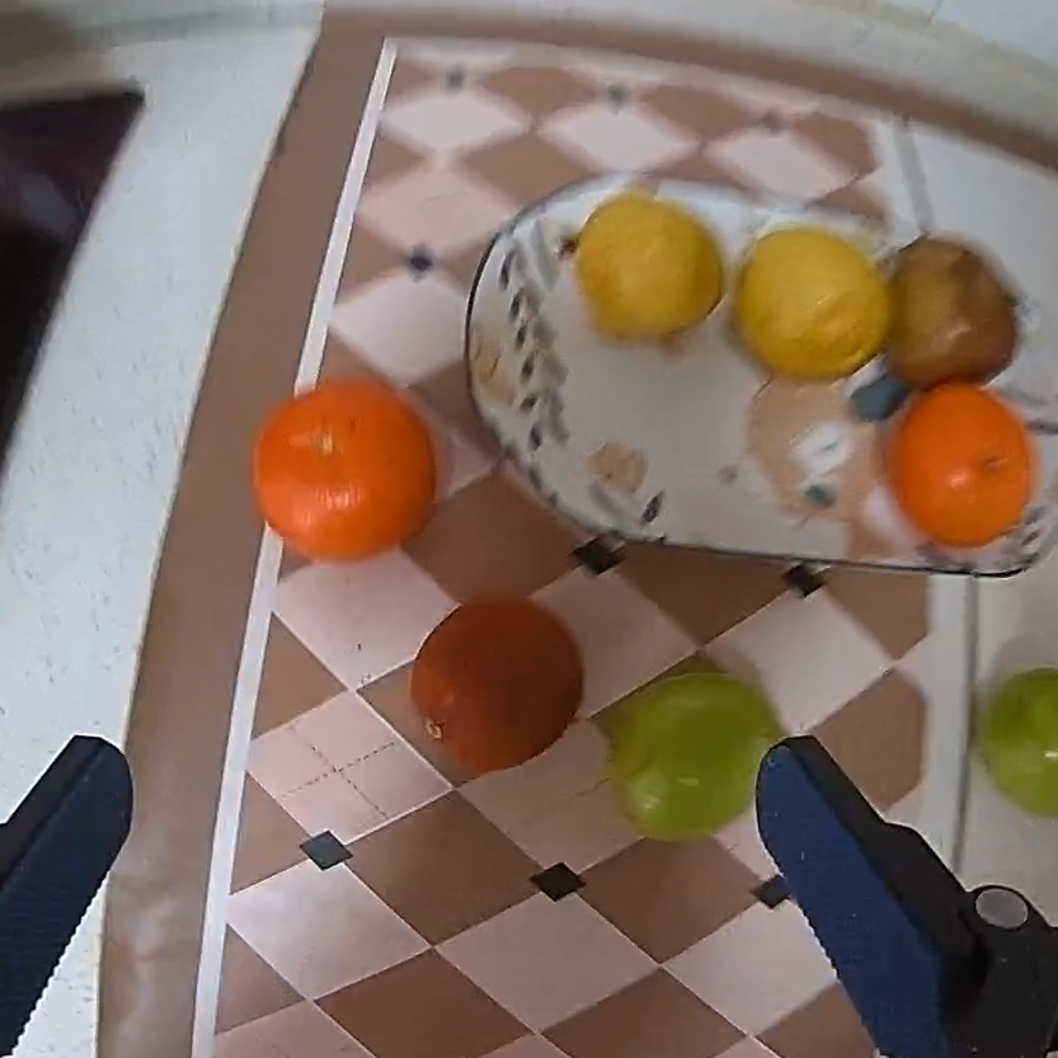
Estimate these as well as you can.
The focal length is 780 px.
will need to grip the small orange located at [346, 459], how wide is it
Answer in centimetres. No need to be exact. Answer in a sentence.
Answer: To grasp the small orange located at [346, 459], the gripper must open about 6cm.
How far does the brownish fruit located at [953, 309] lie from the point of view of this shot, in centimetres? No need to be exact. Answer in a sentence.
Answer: The camera sees the brownish fruit located at [953, 309] at a depth of 24cm.
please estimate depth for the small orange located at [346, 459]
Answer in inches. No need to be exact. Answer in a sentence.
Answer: Along the camera's viewing axis, the small orange located at [346, 459] is 10in out.
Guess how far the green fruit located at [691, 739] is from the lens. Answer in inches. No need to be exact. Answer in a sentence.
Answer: The range from the camera to the green fruit located at [691, 739] is 9in.
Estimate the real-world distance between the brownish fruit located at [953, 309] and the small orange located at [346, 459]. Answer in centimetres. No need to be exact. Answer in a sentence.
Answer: The distance of the brownish fruit located at [953, 309] from the small orange located at [346, 459] is about 23cm.
